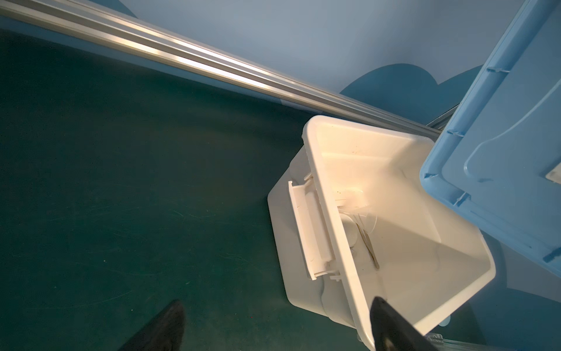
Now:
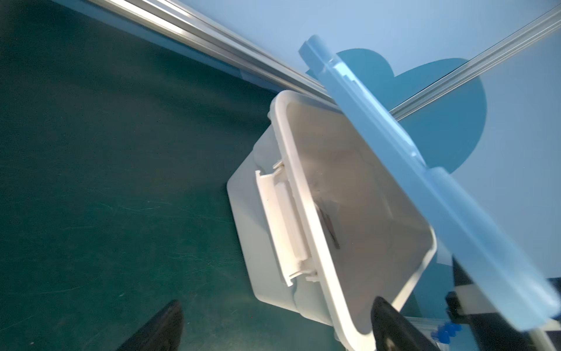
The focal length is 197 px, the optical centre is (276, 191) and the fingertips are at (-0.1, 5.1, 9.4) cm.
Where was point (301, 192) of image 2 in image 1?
[327, 200]
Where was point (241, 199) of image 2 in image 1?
[278, 208]
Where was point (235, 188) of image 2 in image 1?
[275, 200]
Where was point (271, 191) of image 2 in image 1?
[302, 199]
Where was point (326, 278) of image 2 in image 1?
[349, 276]
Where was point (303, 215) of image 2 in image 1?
[328, 219]
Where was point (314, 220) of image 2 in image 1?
[338, 225]
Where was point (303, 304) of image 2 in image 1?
[330, 306]
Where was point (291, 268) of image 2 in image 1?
[317, 267]
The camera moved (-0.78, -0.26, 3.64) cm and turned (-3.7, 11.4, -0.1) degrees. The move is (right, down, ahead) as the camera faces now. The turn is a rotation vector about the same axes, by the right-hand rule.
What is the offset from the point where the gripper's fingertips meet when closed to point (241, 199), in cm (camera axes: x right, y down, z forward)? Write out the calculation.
Same point in image 1: (278, 208)
Lens distortion: small
Corrected for the turn = (278, 208) rotated by (3.7, -11.4, 0.1) degrees = (238, 195)
Shift in y = 195 - 199 = -4 px, too small to triangulate
Depth by eye ≈ 27.1 cm
Right of the camera = (x - centre x) · depth / focal length = (241 - 276) · 27.1 / 197 = -4.8 cm
Down from the camera = (y - centre y) · depth / focal length = (199 - 191) · 27.1 / 197 = 1.1 cm
Offset = (right, down, depth) - fingertips = (-4.8, 1.1, 27.1) - (-0.1, 5.1, 9.4) = (-4.7, -4.0, 17.7) cm
Between the fingers? no
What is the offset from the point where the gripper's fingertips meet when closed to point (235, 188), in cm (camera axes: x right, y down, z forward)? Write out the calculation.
Same point in image 1: (275, 200)
Lens distortion: small
Corrected for the turn = (275, 200) rotated by (3.7, -11.4, 0.1) degrees = (235, 187)
Shift in y = 187 - 188 = -1 px, too small to triangulate
Depth by eye ≈ 28.1 cm
Right of the camera = (x - centre x) · depth / focal length = (235 - 276) · 28.1 / 197 = -5.8 cm
Down from the camera = (y - centre y) · depth / focal length = (188 - 191) · 28.1 / 197 = -0.4 cm
Offset = (right, down, depth) - fingertips = (-5.8, -0.4, 28.1) - (-0.1, 5.1, 9.4) = (-5.7, -5.5, 18.7) cm
Between the fingers? no
